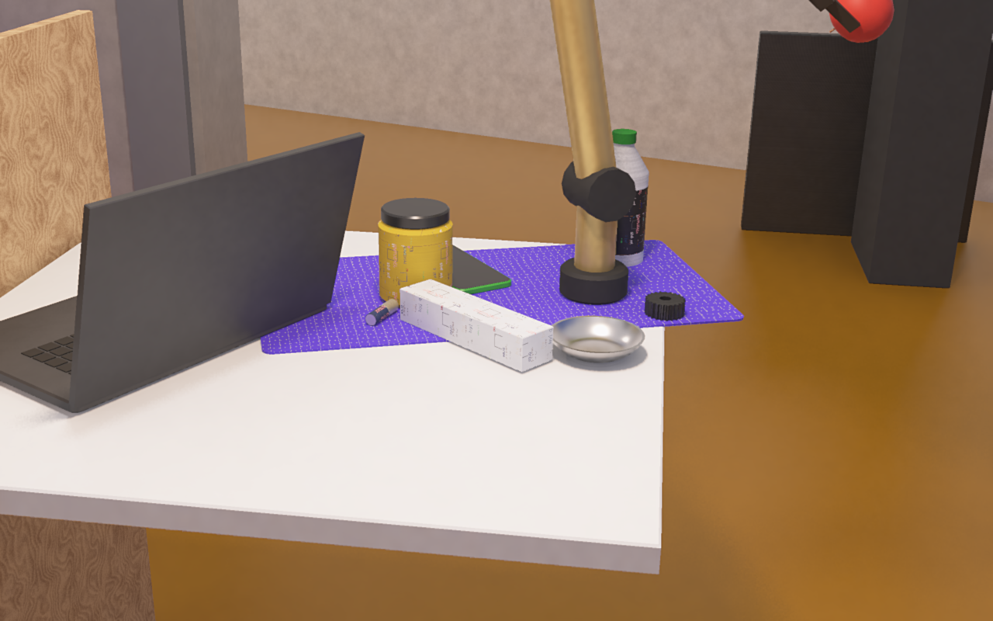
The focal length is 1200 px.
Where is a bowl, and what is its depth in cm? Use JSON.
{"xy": [596, 338], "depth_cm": 128.3}
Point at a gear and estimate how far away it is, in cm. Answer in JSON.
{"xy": [664, 306], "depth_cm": 133.4}
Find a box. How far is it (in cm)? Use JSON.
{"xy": [477, 324], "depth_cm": 123.5}
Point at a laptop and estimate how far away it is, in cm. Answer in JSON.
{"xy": [188, 275], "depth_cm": 113.0}
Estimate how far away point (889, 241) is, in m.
3.398
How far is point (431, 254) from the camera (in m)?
1.333
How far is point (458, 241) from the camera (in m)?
1.591
